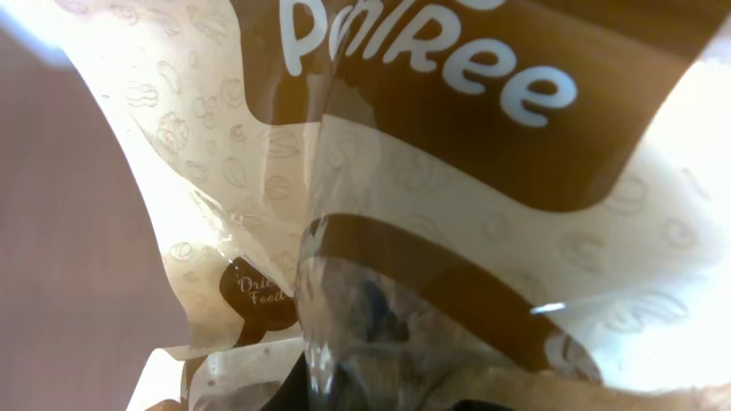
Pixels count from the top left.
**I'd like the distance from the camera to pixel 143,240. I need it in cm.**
46.2

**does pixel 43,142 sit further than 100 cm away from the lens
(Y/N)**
N

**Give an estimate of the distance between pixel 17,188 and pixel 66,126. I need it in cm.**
10.2

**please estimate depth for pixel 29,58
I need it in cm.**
51.6

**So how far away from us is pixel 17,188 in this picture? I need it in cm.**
48.2

